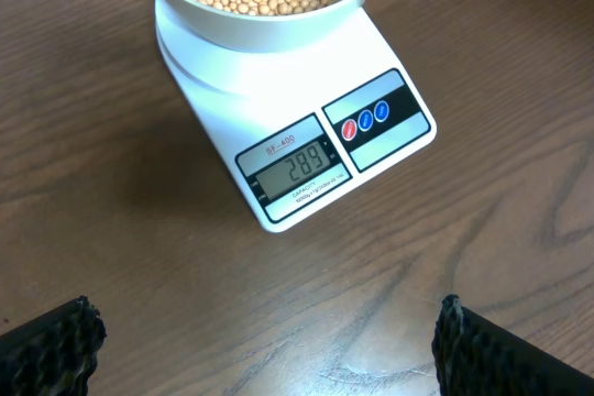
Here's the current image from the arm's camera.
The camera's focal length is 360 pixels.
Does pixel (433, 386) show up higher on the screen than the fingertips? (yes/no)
No.
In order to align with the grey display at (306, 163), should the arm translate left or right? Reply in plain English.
The lateral correction needed for the grey display at (306, 163) is to the right.
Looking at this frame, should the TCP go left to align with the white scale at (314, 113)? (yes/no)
no
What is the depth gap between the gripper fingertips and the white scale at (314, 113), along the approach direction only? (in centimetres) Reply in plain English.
Projected onto the approach axis, the distance from the fingertips to the white scale at (314, 113) comes to 18.7 centimetres.
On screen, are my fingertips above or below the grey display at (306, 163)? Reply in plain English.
In the image, the fingertips are below the grey display at (306, 163).
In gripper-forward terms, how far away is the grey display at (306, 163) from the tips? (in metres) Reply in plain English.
Along the tool axis, the grey display at (306, 163) sits beyond the tool tip by 0.169 metres.
